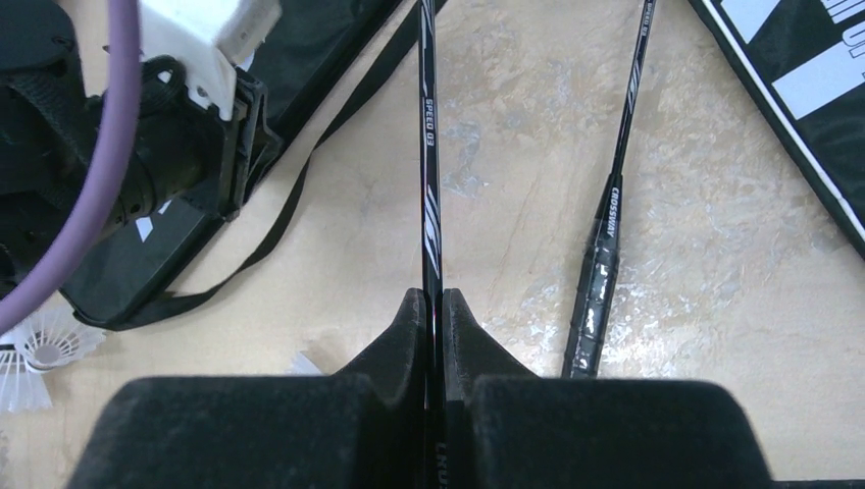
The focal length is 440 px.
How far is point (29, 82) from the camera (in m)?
0.141
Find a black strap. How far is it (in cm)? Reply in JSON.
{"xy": [163, 308], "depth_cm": 39.3}
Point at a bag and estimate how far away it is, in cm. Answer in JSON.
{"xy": [791, 41], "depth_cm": 26.9}
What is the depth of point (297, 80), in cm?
35.6
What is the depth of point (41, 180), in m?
0.165
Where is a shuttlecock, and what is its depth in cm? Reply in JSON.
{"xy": [55, 340], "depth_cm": 42.7}
